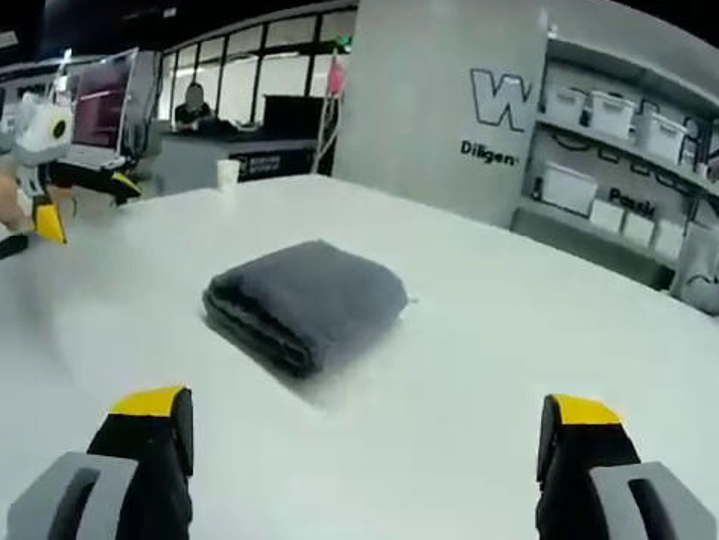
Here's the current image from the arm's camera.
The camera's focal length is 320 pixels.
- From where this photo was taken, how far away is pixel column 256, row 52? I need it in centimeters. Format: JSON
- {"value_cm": 382.0}
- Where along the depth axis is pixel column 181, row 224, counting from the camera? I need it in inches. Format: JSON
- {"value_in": 23.4}
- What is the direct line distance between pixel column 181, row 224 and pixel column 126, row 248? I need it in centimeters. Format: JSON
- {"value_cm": 15.0}
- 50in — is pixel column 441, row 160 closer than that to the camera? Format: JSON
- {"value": false}
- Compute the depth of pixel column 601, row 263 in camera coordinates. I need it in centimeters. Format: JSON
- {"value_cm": 201.8}
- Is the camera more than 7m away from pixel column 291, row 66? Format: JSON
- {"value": false}
